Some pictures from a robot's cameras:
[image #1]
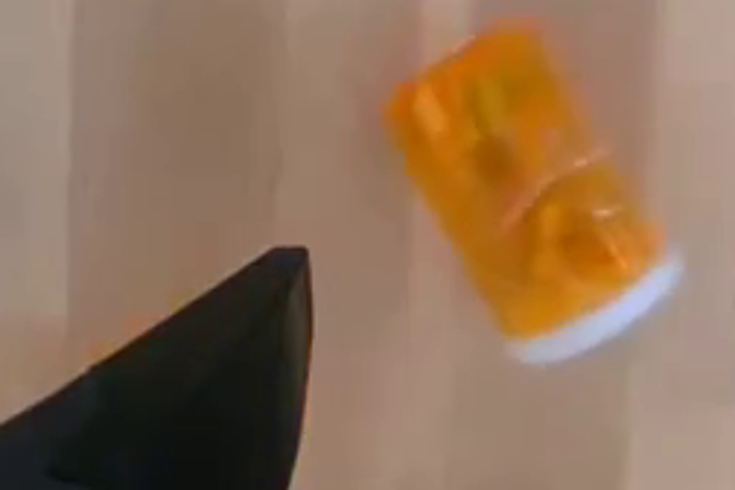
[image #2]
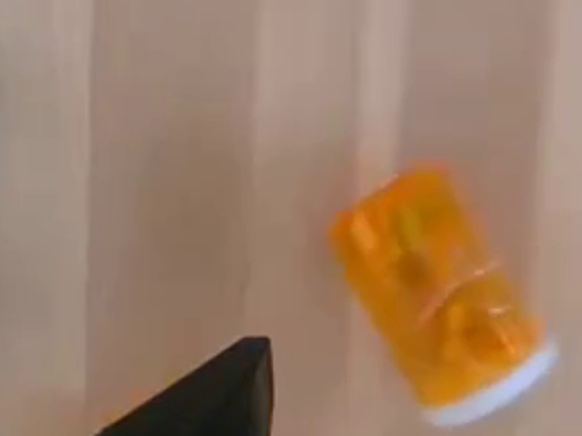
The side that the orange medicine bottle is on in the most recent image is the right.
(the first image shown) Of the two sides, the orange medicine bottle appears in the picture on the right.
